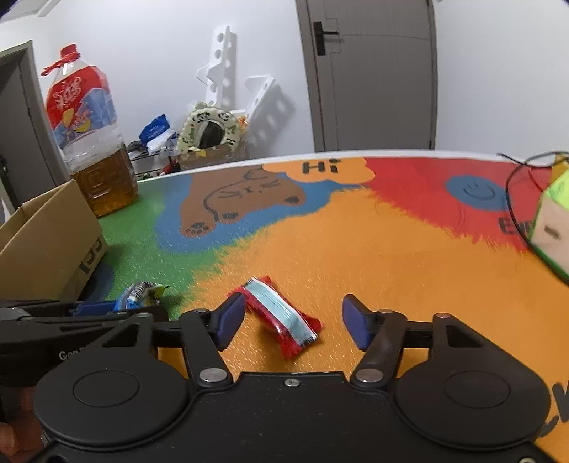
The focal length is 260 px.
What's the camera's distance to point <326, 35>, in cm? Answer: 127.6cm
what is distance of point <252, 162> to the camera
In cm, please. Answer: 41.3cm
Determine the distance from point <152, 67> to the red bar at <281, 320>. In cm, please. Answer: 204.9cm
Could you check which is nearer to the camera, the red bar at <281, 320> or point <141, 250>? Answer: the red bar at <281, 320>
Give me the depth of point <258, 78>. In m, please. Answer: 1.438m
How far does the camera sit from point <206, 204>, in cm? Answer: 32.4cm
